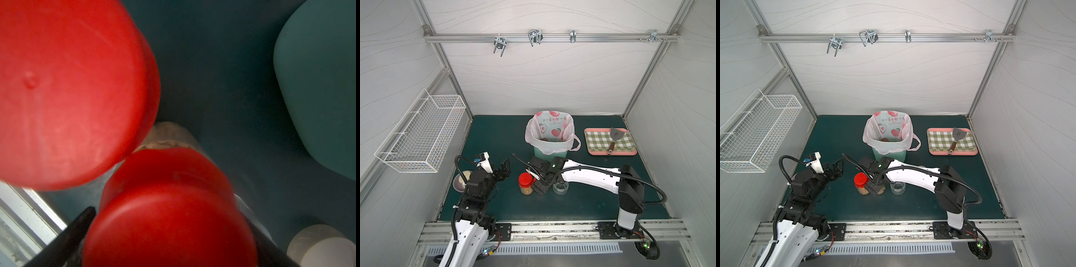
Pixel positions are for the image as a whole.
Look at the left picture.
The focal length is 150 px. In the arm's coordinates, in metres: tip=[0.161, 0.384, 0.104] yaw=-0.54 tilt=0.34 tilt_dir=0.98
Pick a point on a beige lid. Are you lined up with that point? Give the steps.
Beige lid: at (323, 247)
Where the gripper would land: (157, 164)
Offset right in the picture ≈ 0.216 m
Offset up in the picture ≈ -0.103 m
Picture right, in the arm's axes = (cos(yaw), sin(yaw)) = (cos(-0.54), sin(-0.54)) = (0.858, -0.514)
Picture up, in the arm's axes = (-sin(yaw), cos(yaw)) = (0.514, 0.858)
Move = offset right · picture right + offset up · picture up = 0.216 · (0.858, -0.514) + (-0.103) · (0.514, 0.858) = (0.132, -0.199) m
Goal = tip + move = (0.161, 0.384) + (0.132, -0.199) = (0.293, 0.185) m
Length of the move = √(0.132² + (-0.199)²) = 0.239 m
Lined up (within 0.02 m)? 0.239 ≥ 0.02, so no
